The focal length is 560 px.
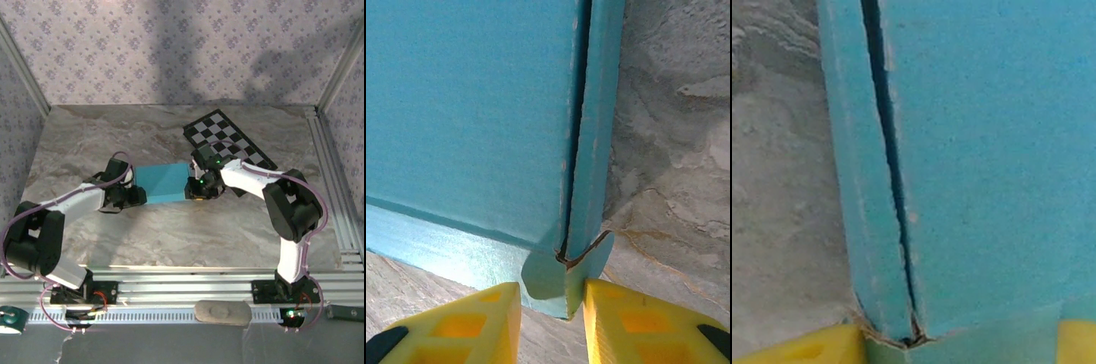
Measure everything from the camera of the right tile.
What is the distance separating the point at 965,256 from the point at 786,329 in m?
0.044

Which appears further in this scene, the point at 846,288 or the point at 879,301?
the point at 846,288

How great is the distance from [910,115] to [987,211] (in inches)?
0.80

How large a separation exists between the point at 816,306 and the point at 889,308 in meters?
0.028

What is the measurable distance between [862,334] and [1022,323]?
0.028 metres

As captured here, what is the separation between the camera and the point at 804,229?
0.367 ft

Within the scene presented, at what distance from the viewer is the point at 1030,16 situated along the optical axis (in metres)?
0.085

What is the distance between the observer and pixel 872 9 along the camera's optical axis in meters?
0.081

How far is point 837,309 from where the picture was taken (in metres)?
0.117

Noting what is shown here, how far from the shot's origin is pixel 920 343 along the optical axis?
9.4 centimetres

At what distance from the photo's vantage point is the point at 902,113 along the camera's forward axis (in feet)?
0.278

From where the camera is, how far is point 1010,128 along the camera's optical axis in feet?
0.292

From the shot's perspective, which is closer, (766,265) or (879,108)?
(879,108)

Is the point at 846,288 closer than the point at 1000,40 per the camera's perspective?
No

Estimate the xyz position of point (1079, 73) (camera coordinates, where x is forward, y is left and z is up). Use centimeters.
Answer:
(9.0, -2.7, 1.8)

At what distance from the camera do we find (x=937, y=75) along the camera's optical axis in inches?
3.31

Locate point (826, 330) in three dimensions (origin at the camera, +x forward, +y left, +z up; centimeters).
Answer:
(8.9, 1.3, -2.3)

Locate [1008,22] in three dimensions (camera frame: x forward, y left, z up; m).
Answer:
(0.084, -0.015, 0.025)

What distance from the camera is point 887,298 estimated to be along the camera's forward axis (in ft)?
0.302

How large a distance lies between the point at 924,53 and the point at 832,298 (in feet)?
0.187

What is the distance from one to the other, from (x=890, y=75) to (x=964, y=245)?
0.098 ft
